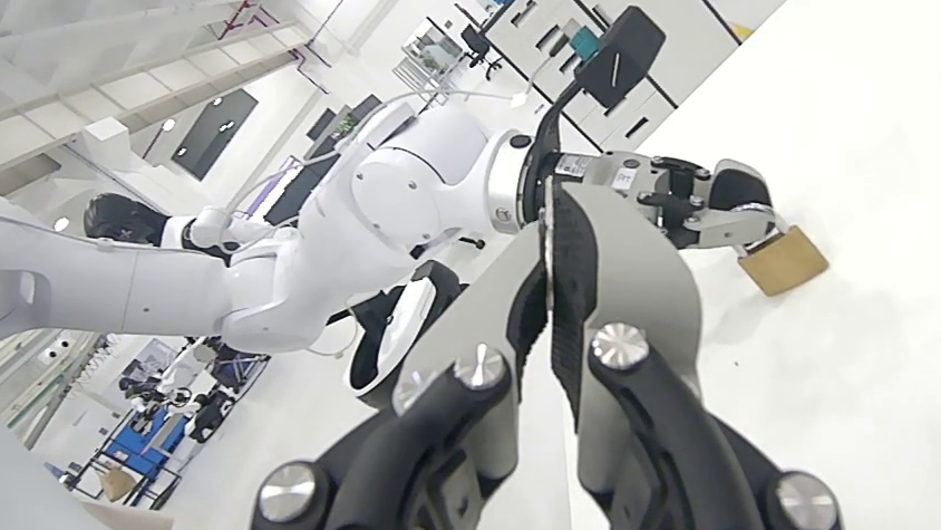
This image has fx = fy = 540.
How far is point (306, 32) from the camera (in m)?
6.157
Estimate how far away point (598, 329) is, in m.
0.096
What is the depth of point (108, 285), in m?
0.475
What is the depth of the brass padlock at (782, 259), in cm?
34.1
